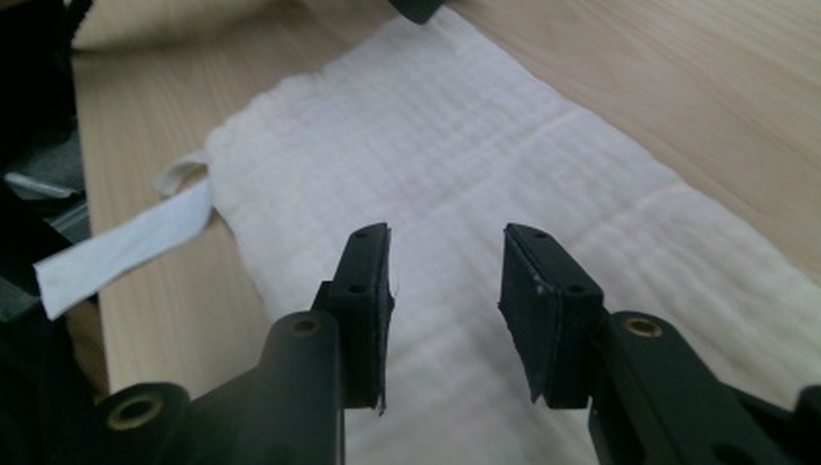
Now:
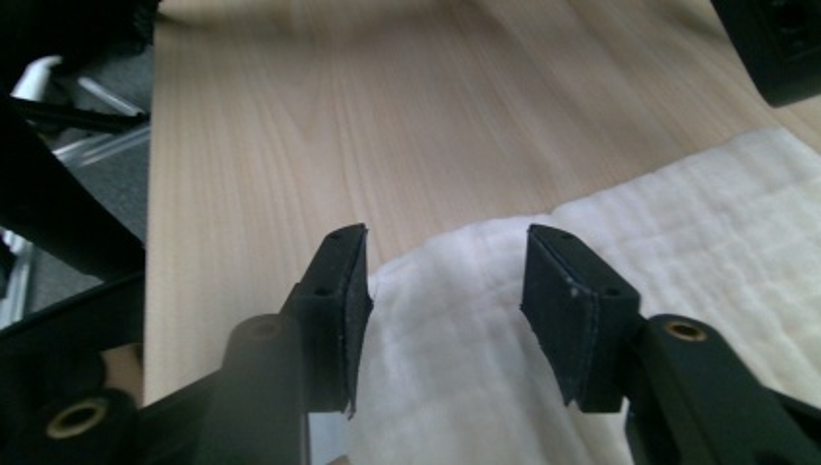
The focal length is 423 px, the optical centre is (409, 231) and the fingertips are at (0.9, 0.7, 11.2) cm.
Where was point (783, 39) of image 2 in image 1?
out of view
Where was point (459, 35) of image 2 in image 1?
[294, 26]
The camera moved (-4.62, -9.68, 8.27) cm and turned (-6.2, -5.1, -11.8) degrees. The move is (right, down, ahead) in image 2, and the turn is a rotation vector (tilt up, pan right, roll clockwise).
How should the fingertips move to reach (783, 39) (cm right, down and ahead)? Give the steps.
In image 1: out of view, so can't triangulate
Depth by eye ~ 9.2 cm
Right of the camera = (x - centre x) * depth / focal length = (783 - 409) * 9.2 / 423 = 8.1 cm
Down from the camera = (y - centre y) * depth / focal length = (39 - 231) * 9.2 / 423 = -4.2 cm
Offset = (right, down, depth) - fingertips = (8.1, -4.2, 9.2) - (0.9, 0.7, 11.2) = (7.2, -4.9, -2.0) cm
Would the fingertips close on that exact spot? no
